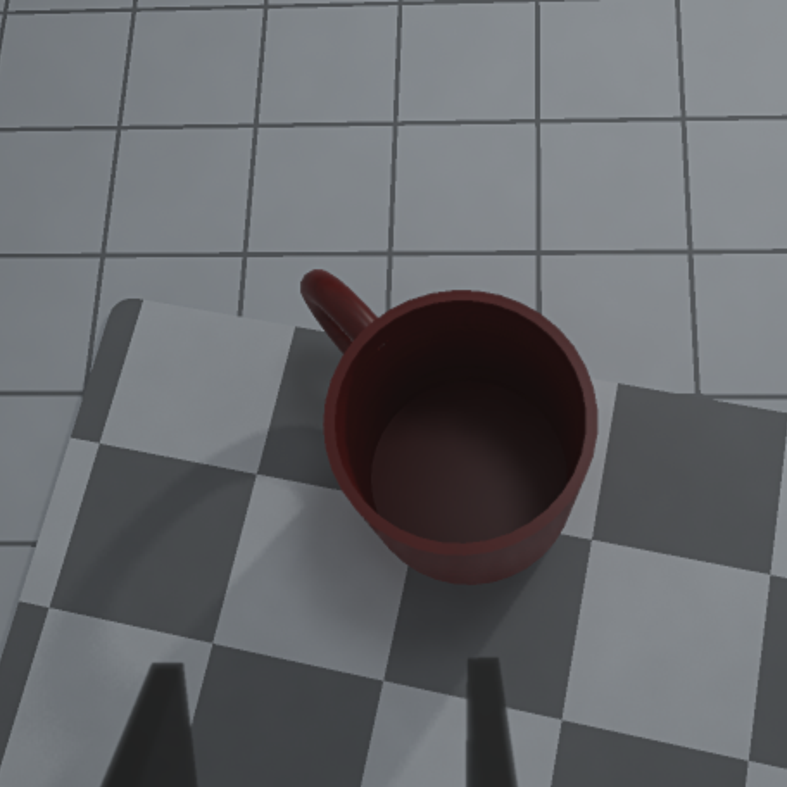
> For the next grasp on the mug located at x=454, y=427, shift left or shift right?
Right
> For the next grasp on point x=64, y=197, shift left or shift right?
Left
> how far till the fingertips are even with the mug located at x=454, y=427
About 20.2 centimeters
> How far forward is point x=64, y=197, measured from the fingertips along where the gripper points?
About 27.6 centimeters
